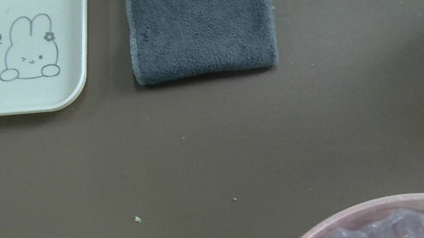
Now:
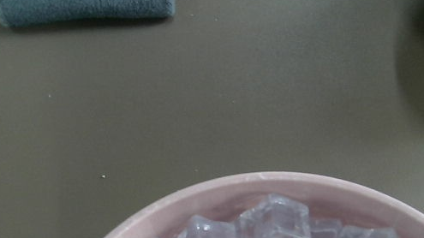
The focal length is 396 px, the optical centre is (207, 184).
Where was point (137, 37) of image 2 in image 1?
[249, 84]
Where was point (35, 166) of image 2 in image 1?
[178, 195]
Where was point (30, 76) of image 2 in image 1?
[165, 124]
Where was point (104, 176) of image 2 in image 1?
[235, 199]
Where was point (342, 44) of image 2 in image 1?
[422, 76]
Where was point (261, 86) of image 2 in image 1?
[357, 116]
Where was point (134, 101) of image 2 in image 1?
[252, 137]
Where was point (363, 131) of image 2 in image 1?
out of view
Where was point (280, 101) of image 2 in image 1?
[374, 127]
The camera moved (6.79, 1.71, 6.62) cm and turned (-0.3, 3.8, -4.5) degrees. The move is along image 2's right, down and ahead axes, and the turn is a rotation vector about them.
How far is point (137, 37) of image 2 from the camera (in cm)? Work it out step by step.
Same point in image 1: (249, 84)
Lens distortion: small
Corrected for the turn = (249, 84) rotated by (0.3, -3.8, 4.5) degrees = (230, 85)
Parallax in x = 230 - 137 = 93 px
Pixels from centre = 230 - 207 = 23 px
Depth = (focal length * move right - pixels from centre * move ahead) / parallax = (396 * 6.79 - 23 * 6.62) / 93 = (2688.84 - 152.26) / 93 = 2536.58 / 93 = 27.3 cm
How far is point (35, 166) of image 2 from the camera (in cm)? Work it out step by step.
Same point in image 1: (178, 195)
Lens distortion: small
Corrected for the turn = (178, 195) rotated by (0.3, -3.8, 4.5) degrees = (151, 190)
Parallax in x = 151 - 35 = 116 px
Pixels from centre = 151 - 207 = -56 px
Depth = (focal length * move right - pixels from centre * move ahead) / parallax = (396 * 6.79 - (-56) * 6.62) / 116 = (2688.84 - (-370.72)) / 116 = 3059.56 / 116 = 26.4 cm
